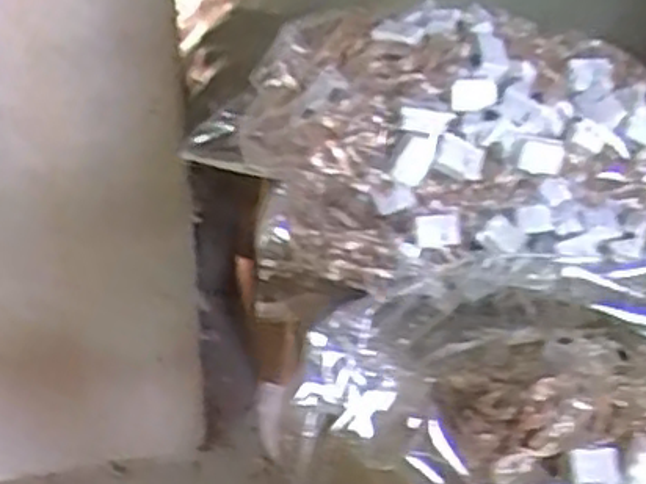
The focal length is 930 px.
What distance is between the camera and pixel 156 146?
3.408ft

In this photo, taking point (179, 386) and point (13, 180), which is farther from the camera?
point (179, 386)

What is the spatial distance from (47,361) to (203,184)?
323mm

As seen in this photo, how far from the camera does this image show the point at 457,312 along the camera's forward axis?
0.547 meters

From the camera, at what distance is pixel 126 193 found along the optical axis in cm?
107.9

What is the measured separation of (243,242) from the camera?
4.723ft

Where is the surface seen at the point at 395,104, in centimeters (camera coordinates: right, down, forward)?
(3.8, -7.1, 48.1)

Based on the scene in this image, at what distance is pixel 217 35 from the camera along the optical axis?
55.87 inches

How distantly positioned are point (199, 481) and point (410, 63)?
965 mm

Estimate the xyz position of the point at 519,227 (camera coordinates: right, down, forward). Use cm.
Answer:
(11.5, -0.8, 54.0)

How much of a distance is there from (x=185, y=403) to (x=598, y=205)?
86.3cm

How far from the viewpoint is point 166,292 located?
1.181 metres

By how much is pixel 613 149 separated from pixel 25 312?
855 mm

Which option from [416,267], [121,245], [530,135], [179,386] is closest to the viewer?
[530,135]

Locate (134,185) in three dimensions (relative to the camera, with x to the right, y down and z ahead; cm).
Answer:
(-21.4, -6.4, 107.2)

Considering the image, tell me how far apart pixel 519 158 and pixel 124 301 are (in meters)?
0.787

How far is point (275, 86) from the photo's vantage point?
0.544 metres

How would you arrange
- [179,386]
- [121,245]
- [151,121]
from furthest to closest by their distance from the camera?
[179,386] → [121,245] → [151,121]

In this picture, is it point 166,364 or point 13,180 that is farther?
point 166,364

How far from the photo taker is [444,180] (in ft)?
1.626

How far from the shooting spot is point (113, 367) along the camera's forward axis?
1.224 m

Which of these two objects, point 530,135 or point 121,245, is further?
point 121,245

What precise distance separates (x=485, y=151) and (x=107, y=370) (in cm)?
85.1
